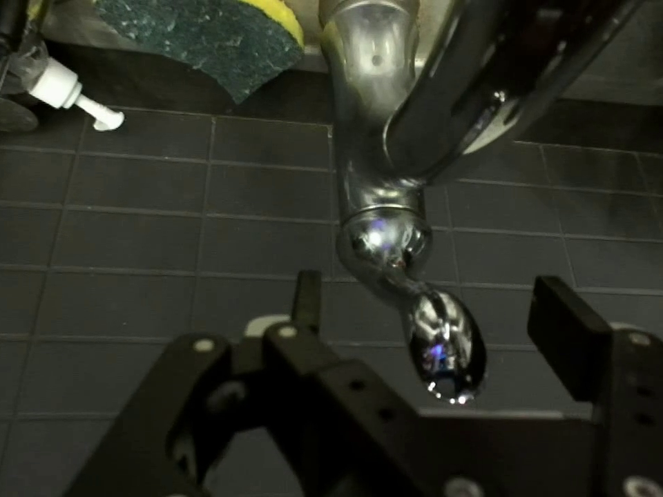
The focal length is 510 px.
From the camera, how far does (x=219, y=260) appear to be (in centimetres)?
38.3

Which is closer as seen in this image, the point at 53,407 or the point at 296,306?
the point at 296,306

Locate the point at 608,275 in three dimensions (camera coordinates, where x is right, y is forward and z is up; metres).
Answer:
(0.236, 0.427, -0.023)

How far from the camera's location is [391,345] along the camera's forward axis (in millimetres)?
372

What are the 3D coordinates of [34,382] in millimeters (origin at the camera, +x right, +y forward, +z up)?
(-190, 328, -86)

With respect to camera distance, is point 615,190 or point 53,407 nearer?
point 53,407

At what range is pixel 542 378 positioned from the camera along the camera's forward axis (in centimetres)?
37.8

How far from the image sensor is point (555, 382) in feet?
1.241

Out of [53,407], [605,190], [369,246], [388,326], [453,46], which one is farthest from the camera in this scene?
[605,190]

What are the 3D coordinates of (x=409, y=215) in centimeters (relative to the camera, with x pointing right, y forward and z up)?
(3.9, 25.1, 1.7)

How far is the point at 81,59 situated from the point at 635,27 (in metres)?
0.399

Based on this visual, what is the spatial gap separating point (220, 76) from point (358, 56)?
0.114m

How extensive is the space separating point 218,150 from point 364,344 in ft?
0.657

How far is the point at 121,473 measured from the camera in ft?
0.257

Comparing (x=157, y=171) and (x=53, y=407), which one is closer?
(x=53, y=407)

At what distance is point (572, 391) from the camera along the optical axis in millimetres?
136

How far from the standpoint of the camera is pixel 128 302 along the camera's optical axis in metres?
0.359

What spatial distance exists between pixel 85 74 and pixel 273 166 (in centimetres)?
15.8

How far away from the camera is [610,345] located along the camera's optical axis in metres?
0.119

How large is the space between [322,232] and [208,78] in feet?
0.498

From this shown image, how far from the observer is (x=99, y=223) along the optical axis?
38.2 cm

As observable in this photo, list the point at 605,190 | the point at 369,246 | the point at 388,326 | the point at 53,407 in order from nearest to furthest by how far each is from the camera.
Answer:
the point at 369,246 → the point at 53,407 → the point at 388,326 → the point at 605,190

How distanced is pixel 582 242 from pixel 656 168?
13.2cm
